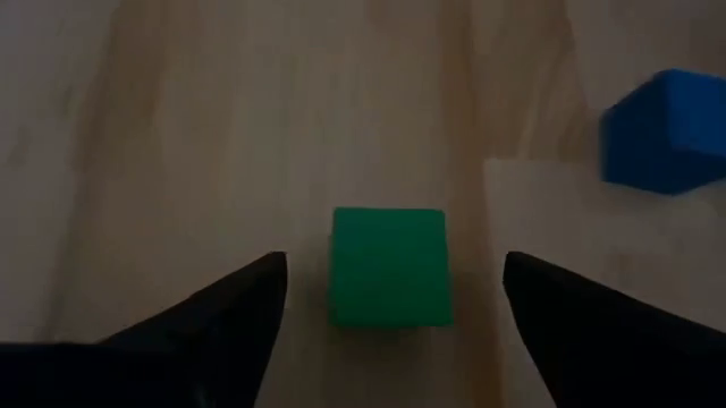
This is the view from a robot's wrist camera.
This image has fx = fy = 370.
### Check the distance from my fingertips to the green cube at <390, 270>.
Approx. 18mm.

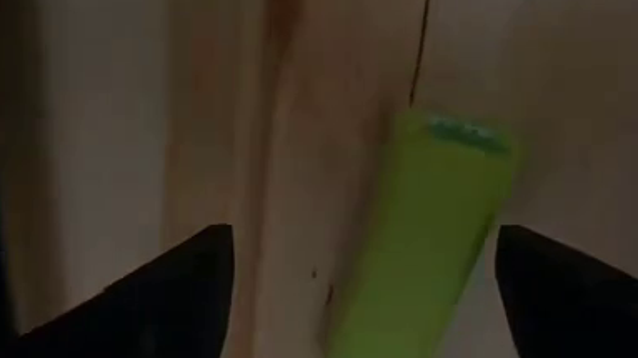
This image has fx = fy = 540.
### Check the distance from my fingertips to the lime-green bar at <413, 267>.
Approx. 8mm.

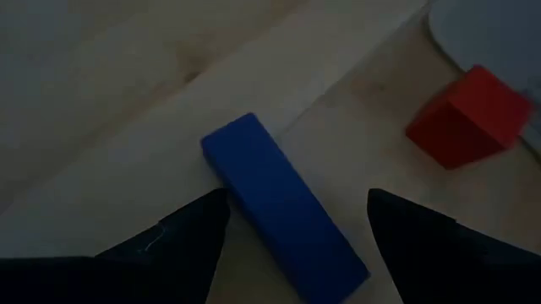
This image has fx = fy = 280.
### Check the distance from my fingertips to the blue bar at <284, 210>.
Approx. 15mm.

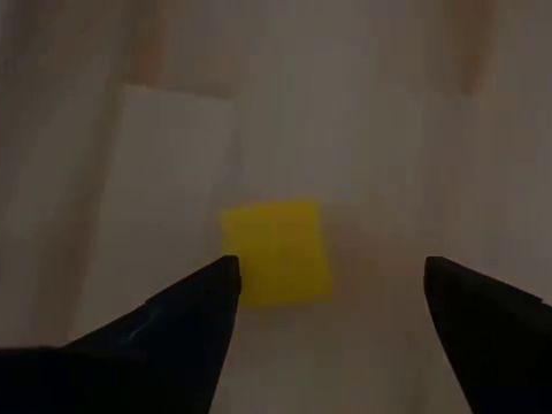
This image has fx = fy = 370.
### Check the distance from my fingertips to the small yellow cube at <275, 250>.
Approx. 19mm.

